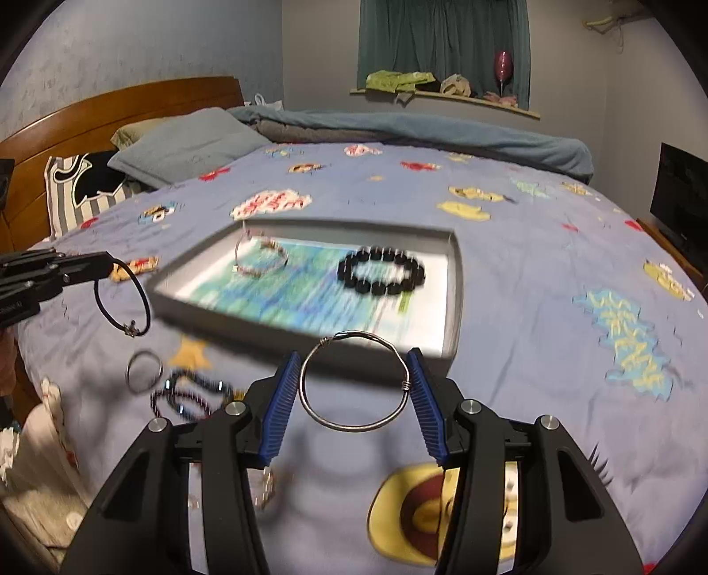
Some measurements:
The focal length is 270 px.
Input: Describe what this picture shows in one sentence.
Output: A robot gripper holds a metal bangle above a bed with a cartoon-print cover, where a shallow grey-edged box and several bracelets lie, while another gripper at the left holds a dark loop.
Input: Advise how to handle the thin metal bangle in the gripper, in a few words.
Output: Grip it lightly to avoid bending.
Input: Give the depth of the point at column 530, row 212 relative to the camera.
Output: 44.2 cm.
Input: Is the point at column 221, row 170 further away from the camera than the point at column 345, row 466? (yes/no)
Output: Yes.
Input: How far does the camera sit from the bedspread seen at column 509, row 247?
Output: 32.2 cm.
Input: what depth is the point at column 381, row 79 at
Output: 173.7 cm.
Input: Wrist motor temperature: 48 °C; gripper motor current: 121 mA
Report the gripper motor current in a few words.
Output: 121 mA
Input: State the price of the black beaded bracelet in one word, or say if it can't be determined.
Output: Unknown
